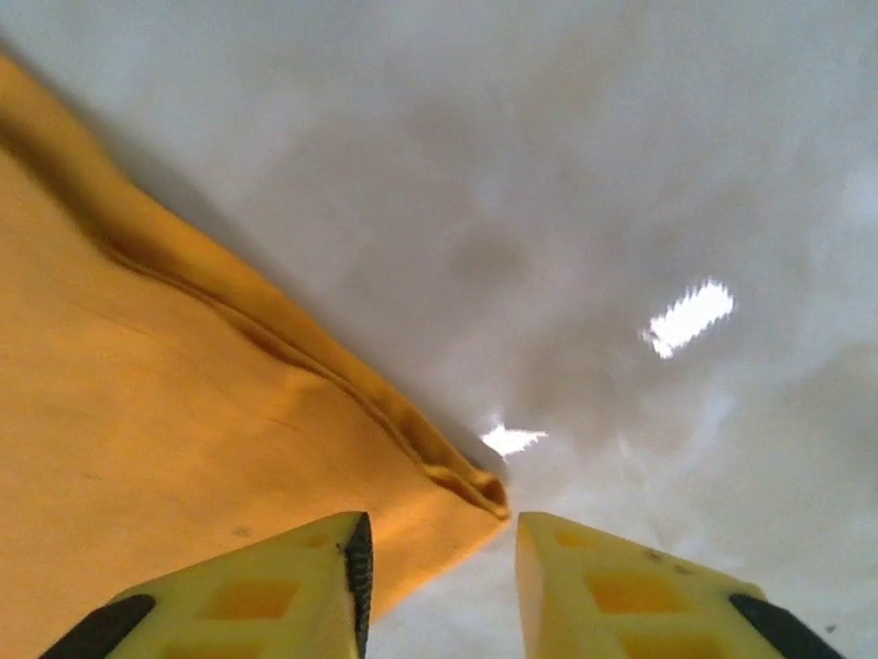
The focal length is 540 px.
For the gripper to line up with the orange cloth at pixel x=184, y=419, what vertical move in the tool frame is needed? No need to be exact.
Up 5 millimeters.
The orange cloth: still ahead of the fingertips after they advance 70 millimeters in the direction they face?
No.
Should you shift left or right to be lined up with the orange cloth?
Left.
